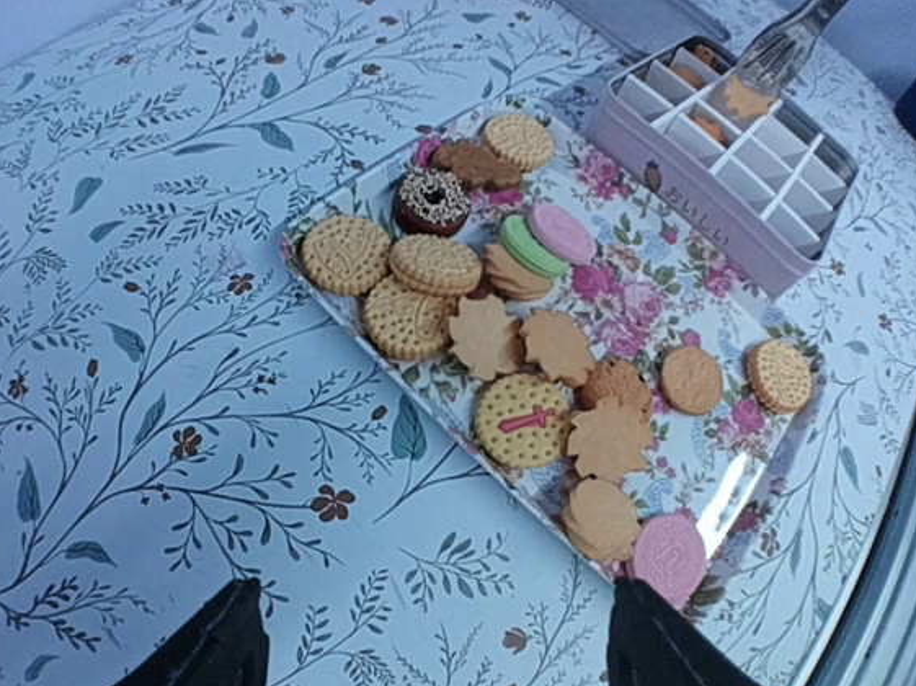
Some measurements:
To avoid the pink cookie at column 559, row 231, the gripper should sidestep left.
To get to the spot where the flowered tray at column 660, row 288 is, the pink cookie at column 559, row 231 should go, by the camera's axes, 0.068 metres to the right, 0.030 metres down and 0.015 metres forward.
